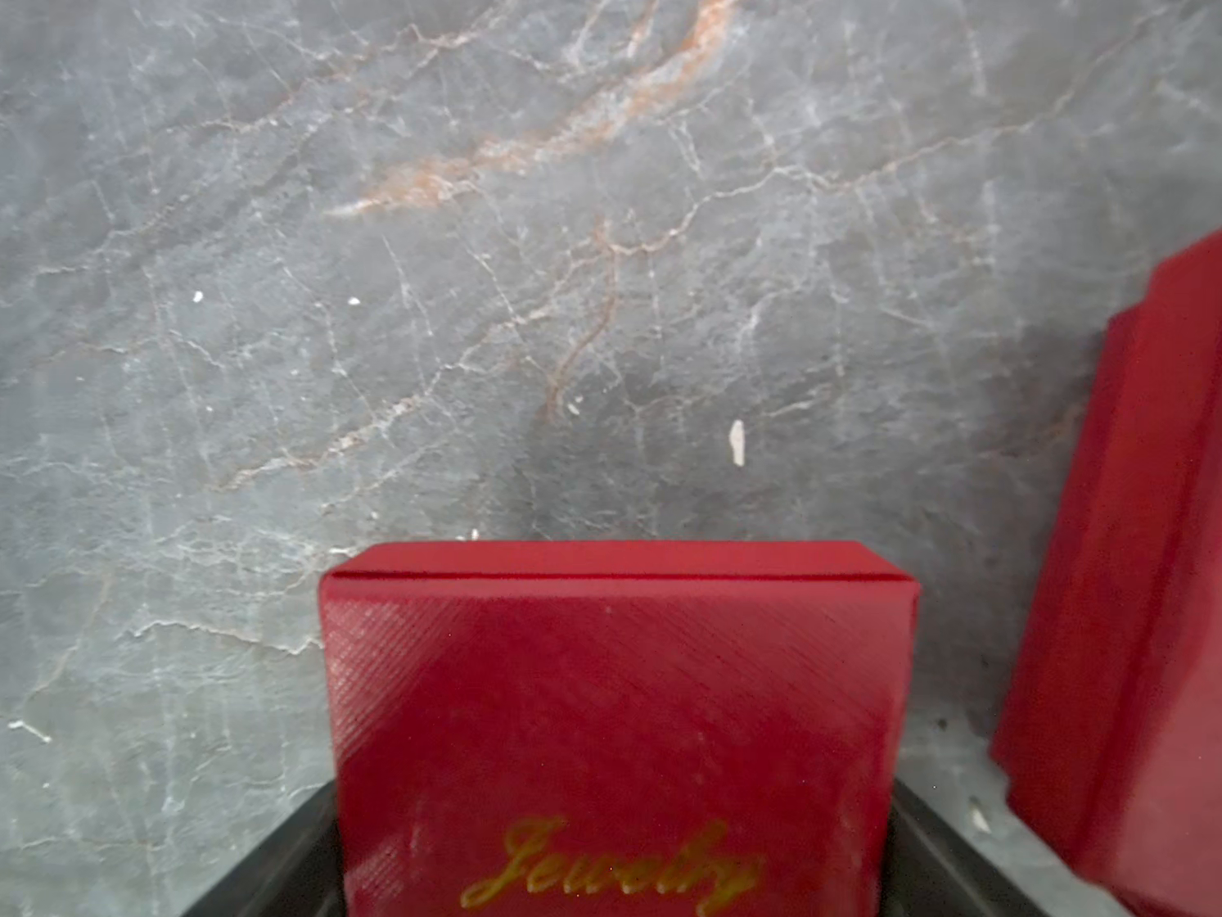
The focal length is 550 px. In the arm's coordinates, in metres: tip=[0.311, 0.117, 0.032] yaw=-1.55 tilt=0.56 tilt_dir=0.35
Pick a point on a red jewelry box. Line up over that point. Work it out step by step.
Red jewelry box: at (611, 755)
Spot straight below the gripper: (612, 802)
Gap right in the image: about 0.004 m
Gap up in the image: about 0.016 m
Image right, in the arm's axes = (cos(yaw), sin(yaw)) = (cos(-1.55), sin(-1.55)) = (0.021, -1.000)
Image up, in the arm's axes = (-sin(yaw), cos(yaw)) = (1.000, 0.021)
Move = gap right * image right + gap up * image up = 0.004 * (0.021, -1.000) + 0.016 * (1.000, 0.021) = (0.016, -0.004) m
New position = tip + move = (0.311, 0.117) + (0.016, -0.004) = (0.327, 0.113) m
Length of the move = sqrt(0.016^2 + (-0.004)^2) = 0.016 m
Lined up before the move (within 0.02 m)? 0.016 < 0.02, so yes
